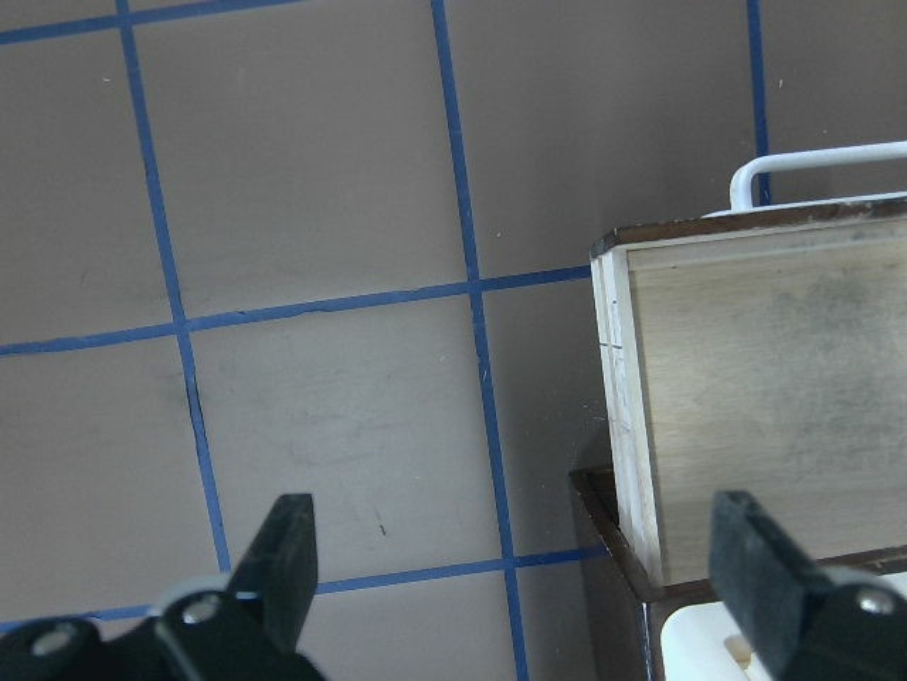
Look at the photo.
**Question:** Aligning with the handle located at (804, 159). Lateral correction? Vertical correction (inches)?
**Answer:** right 7.1 inches; up 3.7 inches

**Question:** Work out how far the handle located at (804, 159) is from the camera's viewpoint. Give it in inches.
**Answer:** 15.1 inches

